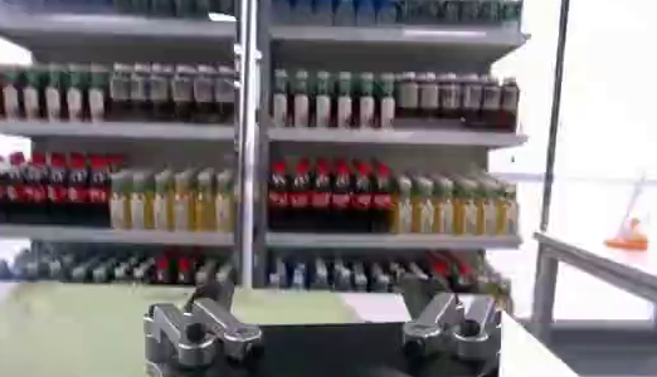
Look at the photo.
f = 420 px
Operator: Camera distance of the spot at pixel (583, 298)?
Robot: It's 2.224 meters away.
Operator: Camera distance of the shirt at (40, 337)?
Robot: It's 0.514 meters away.
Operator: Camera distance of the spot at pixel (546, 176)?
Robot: It's 1.383 meters away.
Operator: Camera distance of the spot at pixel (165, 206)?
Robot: It's 1.403 meters away.
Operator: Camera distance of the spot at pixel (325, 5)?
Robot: It's 1.449 meters away.
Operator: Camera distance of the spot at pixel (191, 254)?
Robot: It's 1.540 meters away.
